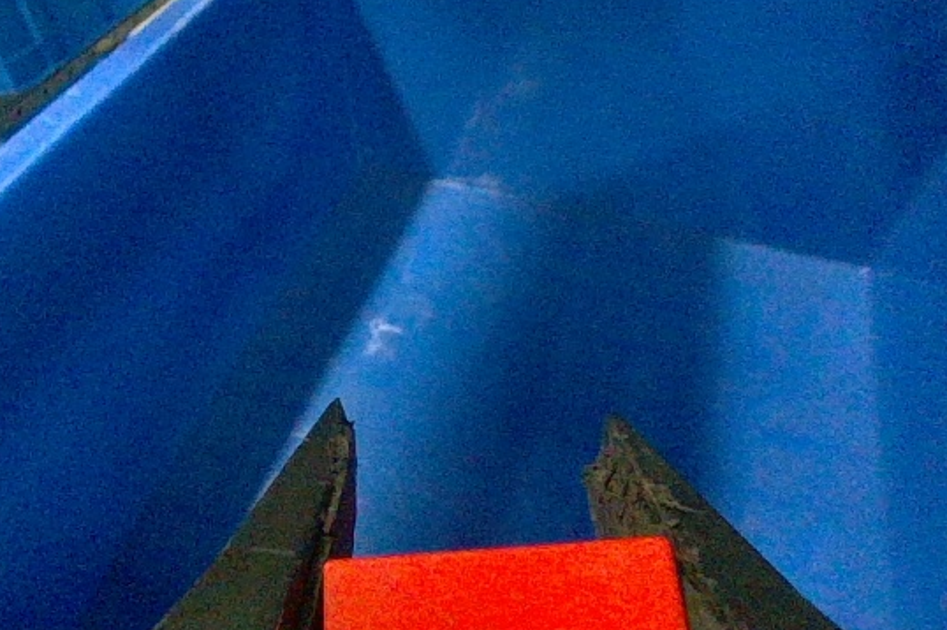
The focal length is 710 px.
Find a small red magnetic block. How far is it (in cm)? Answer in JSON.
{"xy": [578, 608], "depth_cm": 6.8}
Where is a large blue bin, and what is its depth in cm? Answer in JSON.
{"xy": [491, 185], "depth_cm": 45.8}
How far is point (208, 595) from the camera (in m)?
0.07
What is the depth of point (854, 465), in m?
0.32
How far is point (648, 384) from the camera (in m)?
0.36
